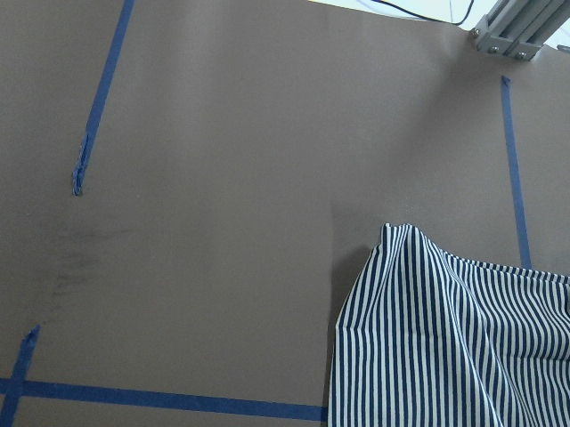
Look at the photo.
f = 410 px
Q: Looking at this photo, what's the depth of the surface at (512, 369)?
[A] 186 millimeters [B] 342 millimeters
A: [B]
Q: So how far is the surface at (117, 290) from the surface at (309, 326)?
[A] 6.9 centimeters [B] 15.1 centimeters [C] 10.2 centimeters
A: [B]
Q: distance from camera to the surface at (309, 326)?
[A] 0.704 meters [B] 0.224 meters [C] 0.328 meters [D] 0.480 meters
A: [C]
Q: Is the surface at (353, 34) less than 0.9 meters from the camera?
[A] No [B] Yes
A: [B]
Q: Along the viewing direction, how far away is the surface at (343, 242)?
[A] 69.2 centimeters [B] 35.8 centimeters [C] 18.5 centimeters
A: [B]
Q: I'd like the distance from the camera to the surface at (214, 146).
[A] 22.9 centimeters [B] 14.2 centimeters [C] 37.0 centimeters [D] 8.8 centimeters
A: [C]
